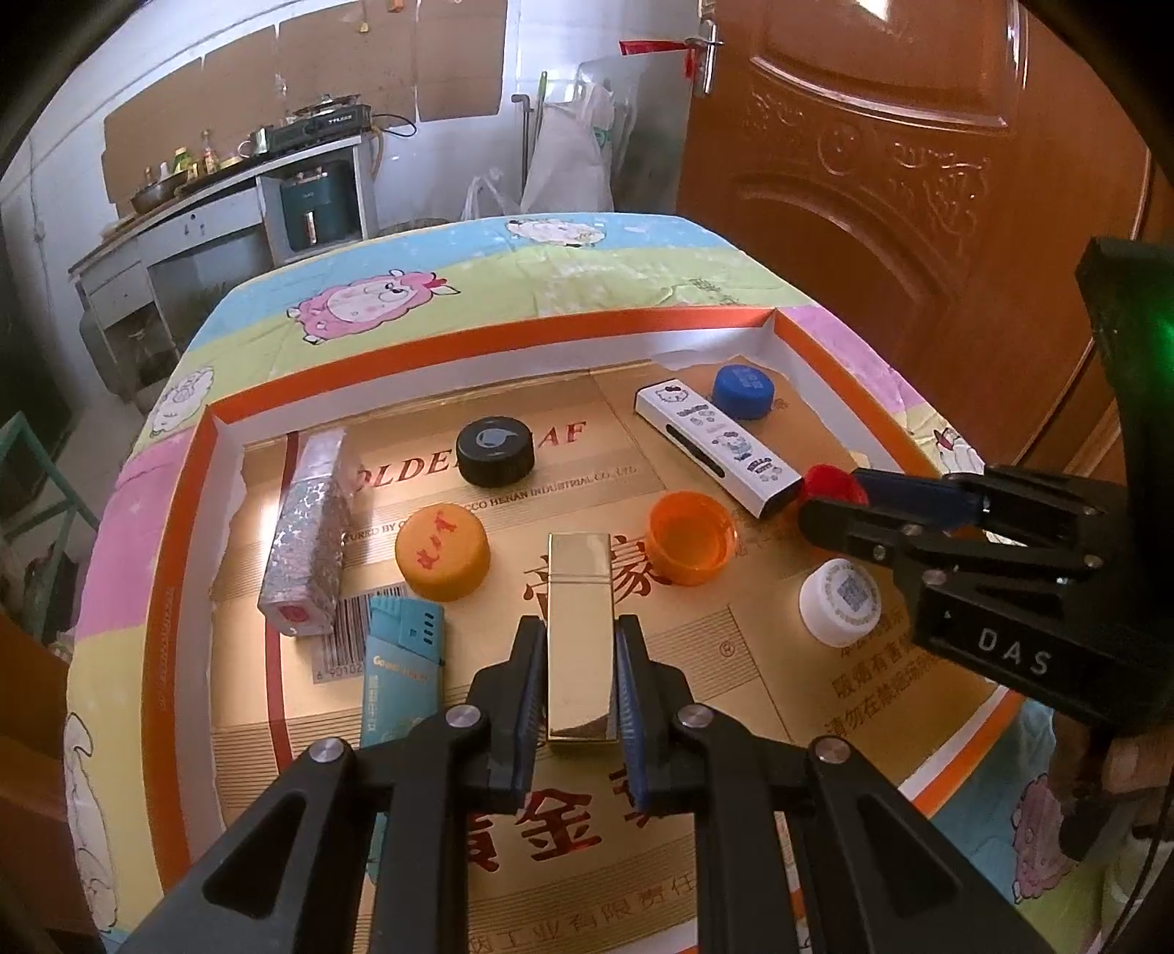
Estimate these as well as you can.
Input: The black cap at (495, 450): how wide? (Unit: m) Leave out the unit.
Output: 0.029
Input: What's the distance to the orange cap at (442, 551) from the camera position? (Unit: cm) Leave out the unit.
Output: 13.0
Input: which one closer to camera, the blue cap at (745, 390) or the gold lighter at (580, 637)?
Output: gold lighter
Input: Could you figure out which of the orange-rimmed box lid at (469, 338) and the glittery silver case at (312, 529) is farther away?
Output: orange-rimmed box lid
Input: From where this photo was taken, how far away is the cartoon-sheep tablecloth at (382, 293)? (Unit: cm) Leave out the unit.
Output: 27.9
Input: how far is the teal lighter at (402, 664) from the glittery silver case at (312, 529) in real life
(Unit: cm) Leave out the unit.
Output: 5.5
